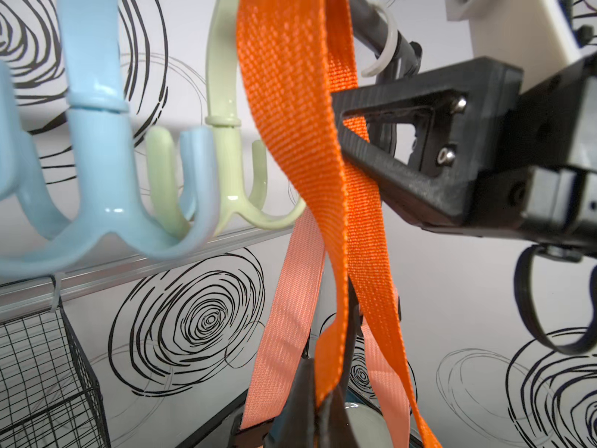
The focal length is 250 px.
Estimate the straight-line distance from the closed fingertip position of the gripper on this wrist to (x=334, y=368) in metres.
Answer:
0.023

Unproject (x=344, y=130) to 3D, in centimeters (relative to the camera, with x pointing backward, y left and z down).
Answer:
(-11.0, -2.1, -3.9)

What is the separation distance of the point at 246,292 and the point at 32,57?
0.481 meters

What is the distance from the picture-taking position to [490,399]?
1.593 feet

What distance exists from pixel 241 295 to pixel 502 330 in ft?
1.816

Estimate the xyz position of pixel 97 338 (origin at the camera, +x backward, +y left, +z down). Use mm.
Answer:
(-410, 309, 166)

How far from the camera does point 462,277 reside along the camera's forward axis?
1.602ft

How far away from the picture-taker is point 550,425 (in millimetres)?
422

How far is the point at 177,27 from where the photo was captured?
367 millimetres

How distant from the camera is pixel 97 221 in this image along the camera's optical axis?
3.34 inches

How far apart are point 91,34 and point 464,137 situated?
0.128 meters

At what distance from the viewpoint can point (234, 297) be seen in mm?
591

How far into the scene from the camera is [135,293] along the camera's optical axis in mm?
433

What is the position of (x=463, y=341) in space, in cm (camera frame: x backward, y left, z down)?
(-50.4, -35.4, 23.4)

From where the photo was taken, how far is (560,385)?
0.404 m

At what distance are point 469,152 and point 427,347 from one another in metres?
0.602

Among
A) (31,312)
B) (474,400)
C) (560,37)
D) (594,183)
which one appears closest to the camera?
(594,183)

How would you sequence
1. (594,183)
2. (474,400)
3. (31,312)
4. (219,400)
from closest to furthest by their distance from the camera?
(594,183) → (31,312) → (474,400) → (219,400)

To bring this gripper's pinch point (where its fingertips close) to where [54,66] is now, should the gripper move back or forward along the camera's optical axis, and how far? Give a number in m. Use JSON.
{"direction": "forward", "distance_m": 0.203}

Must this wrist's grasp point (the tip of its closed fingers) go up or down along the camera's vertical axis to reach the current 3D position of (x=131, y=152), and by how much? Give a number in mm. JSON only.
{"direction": "up", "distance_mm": 74}

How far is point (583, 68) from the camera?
0.076 metres

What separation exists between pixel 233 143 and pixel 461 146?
0.314 ft

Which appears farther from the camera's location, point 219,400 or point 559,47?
point 219,400

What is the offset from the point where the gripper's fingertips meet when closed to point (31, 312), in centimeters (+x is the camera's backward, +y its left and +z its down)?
(-21.8, 31.5, 4.5)

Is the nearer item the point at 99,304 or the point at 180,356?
the point at 99,304

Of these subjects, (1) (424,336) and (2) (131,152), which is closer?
(2) (131,152)

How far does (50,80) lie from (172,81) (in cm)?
13.0
